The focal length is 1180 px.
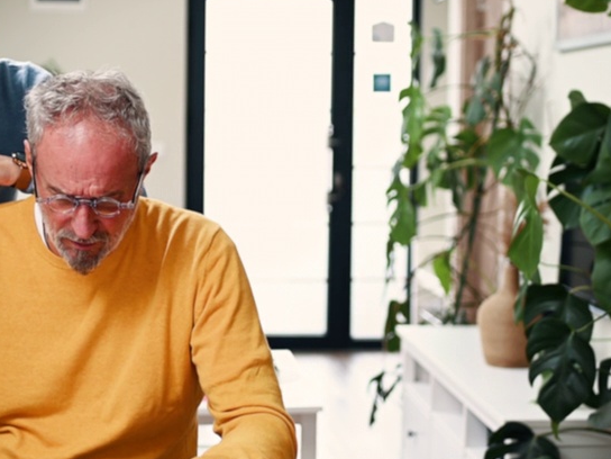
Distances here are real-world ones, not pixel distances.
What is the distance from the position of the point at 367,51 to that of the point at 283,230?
1.10 metres

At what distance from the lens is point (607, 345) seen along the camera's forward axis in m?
3.64

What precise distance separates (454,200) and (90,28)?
2580 mm

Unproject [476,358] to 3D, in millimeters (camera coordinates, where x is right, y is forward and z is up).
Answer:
(537, 3757, -406)

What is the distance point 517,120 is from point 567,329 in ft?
6.66

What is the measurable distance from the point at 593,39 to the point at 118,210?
250 cm

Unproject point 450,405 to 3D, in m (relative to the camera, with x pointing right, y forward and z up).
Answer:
(0.46, 3.77, -0.56)

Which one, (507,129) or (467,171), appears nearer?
(507,129)

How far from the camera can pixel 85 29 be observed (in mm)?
6260

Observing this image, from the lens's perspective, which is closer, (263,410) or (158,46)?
(263,410)

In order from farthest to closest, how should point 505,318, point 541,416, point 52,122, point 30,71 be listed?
point 505,318
point 541,416
point 30,71
point 52,122

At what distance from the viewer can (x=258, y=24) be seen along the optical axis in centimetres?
652

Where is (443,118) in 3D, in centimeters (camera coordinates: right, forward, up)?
(52, 456, 42)

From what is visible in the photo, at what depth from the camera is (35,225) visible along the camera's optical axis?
1.73 metres

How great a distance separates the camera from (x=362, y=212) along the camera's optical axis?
22.0ft

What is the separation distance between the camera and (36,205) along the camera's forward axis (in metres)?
1.73

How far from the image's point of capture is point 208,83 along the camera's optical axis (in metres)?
6.54

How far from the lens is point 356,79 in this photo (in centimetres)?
661

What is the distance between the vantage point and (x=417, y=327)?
14.3ft

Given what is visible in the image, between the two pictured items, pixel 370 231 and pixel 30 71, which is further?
pixel 370 231

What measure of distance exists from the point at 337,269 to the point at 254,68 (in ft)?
4.02

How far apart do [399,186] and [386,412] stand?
1.48 metres

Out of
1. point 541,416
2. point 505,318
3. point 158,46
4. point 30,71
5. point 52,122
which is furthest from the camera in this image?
point 158,46
